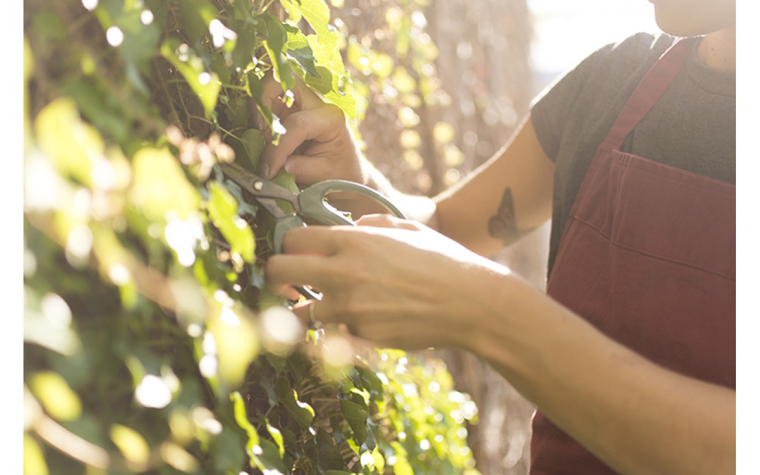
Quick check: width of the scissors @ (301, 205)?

7.8 cm.

